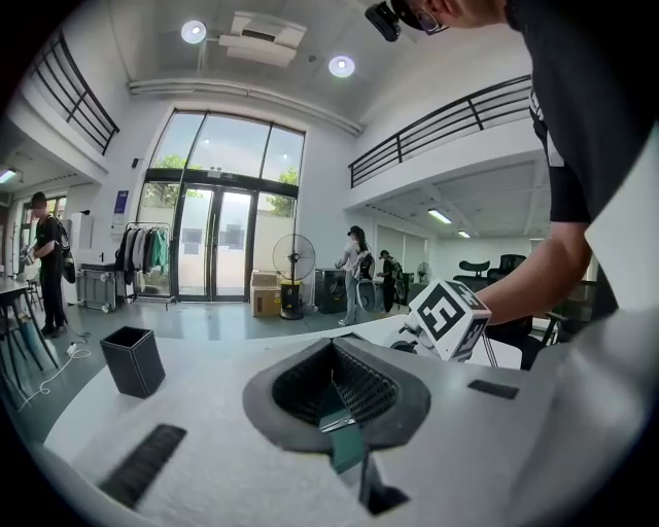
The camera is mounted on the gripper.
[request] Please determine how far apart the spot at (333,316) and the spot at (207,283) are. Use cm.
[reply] I'd say 274.7 centimeters.
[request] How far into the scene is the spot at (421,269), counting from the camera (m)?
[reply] The spot at (421,269) sits about 5.309 meters away.
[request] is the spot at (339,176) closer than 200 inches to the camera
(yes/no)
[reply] Yes.
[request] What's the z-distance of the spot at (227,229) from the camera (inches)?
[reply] I'd say 116.7 inches.
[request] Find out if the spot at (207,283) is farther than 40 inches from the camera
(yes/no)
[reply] Yes.
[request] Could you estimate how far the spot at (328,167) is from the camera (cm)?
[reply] Estimated at 377.8 centimeters.
